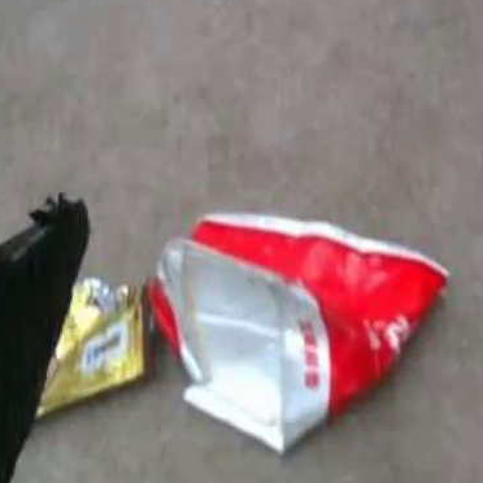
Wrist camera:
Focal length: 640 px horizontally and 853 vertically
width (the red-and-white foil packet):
4.8 in
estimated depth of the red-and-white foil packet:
12.3 in
